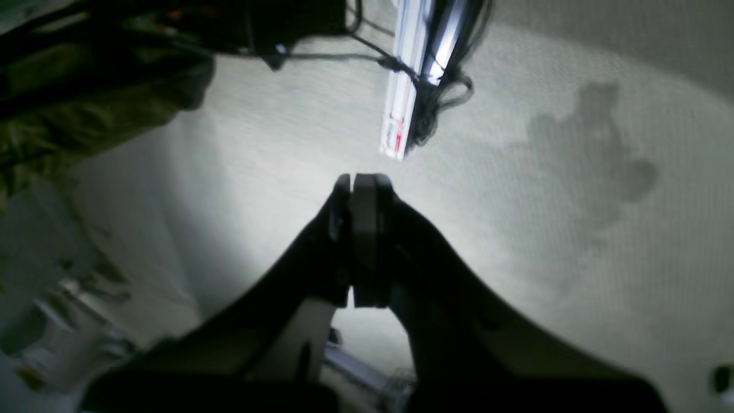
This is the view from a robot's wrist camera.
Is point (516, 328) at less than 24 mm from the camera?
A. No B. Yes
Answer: A.
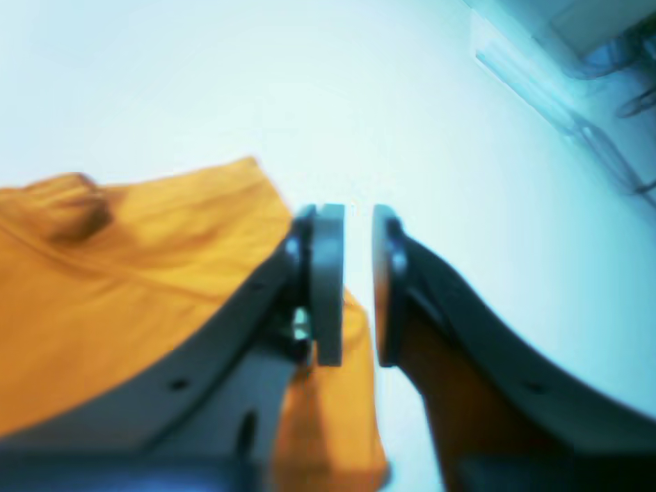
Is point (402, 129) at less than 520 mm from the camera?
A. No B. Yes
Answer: B.
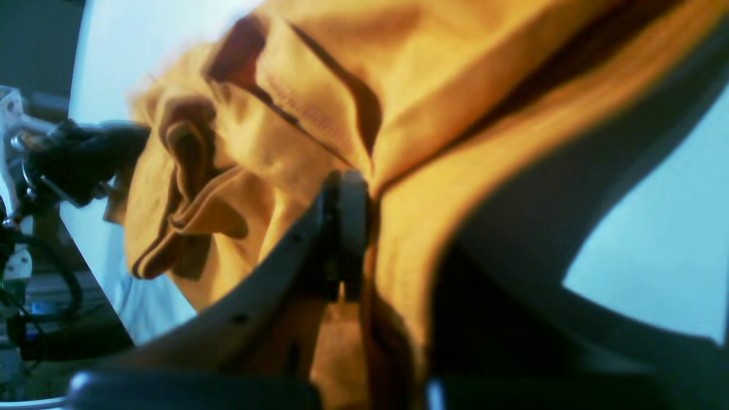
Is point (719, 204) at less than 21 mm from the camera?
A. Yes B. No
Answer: B.
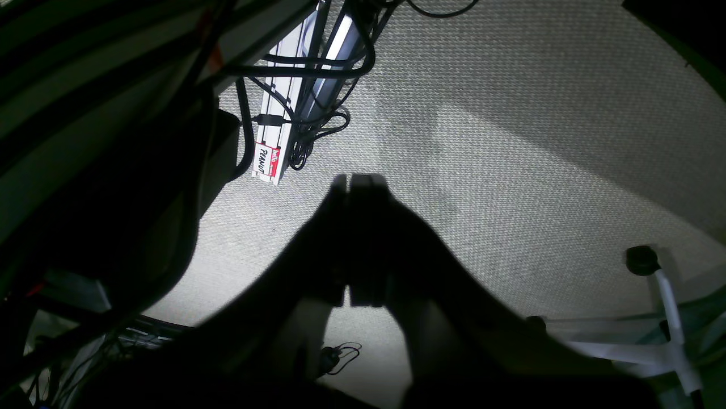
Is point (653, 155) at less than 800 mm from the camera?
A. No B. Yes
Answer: B.
